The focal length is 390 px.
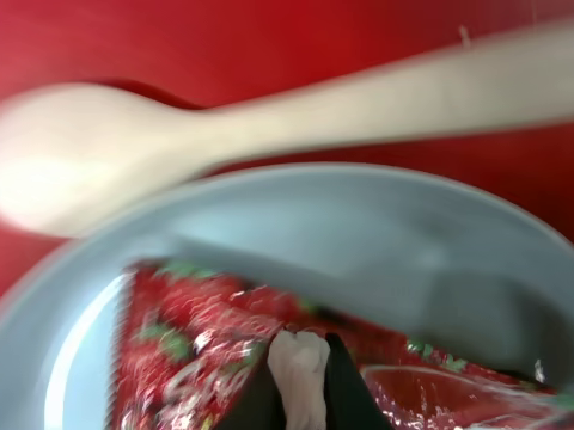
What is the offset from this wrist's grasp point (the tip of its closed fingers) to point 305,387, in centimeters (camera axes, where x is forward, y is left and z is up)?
(-1.7, 0.1, -0.1)

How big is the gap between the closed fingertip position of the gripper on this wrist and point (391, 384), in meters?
0.025

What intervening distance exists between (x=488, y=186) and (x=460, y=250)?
0.072 ft

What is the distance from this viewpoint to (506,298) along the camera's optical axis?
3.75 inches

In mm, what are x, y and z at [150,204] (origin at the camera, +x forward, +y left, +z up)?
(91, 31, 2)

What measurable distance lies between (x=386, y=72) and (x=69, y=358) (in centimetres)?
10.1

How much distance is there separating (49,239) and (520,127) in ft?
0.408

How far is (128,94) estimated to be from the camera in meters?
0.090

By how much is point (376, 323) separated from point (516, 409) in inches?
1.70

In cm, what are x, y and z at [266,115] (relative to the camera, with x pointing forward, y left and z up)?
(9.0, 0.5, 2.3)

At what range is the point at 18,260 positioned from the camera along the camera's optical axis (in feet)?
0.337

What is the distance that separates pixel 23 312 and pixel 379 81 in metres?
0.094

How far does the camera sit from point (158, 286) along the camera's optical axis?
9.0 centimetres

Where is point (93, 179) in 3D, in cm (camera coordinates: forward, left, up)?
(9.1, 4.4, 0.8)

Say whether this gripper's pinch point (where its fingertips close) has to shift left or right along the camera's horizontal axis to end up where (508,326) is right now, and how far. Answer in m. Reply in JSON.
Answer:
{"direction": "right", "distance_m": 0.053}

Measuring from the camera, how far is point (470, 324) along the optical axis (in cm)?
10.0

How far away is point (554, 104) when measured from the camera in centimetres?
9.5

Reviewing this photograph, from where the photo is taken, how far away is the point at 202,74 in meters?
0.091

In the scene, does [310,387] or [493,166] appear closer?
[310,387]

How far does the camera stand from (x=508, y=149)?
0.323 feet

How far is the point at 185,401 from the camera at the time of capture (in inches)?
3.64

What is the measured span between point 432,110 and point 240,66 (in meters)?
0.046
